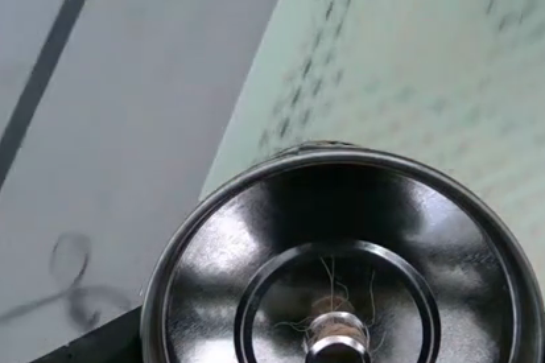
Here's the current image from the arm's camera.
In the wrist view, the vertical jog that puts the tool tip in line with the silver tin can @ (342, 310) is 1.3 cm up.
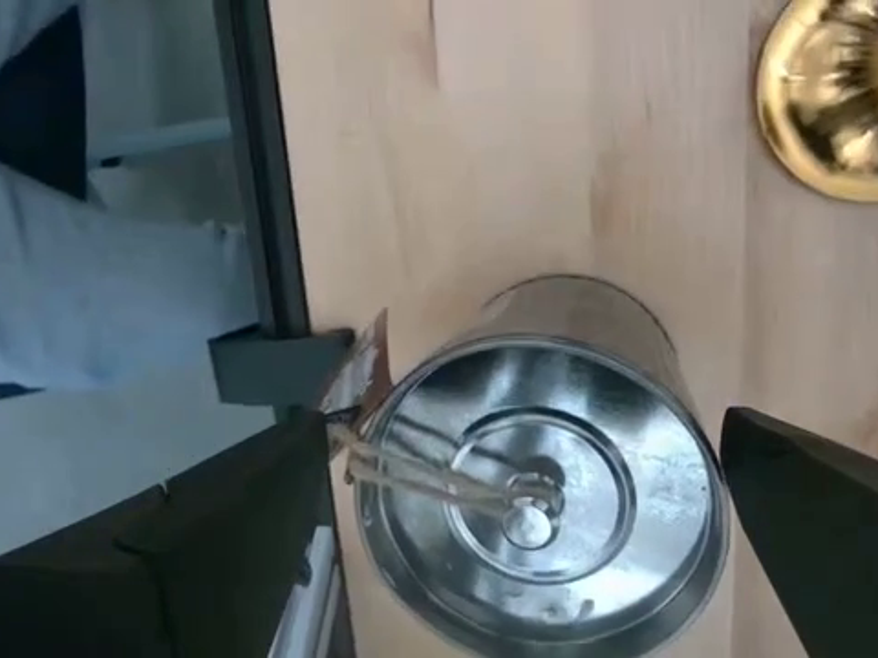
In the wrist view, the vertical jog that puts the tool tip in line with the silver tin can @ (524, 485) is 1.1 cm down.
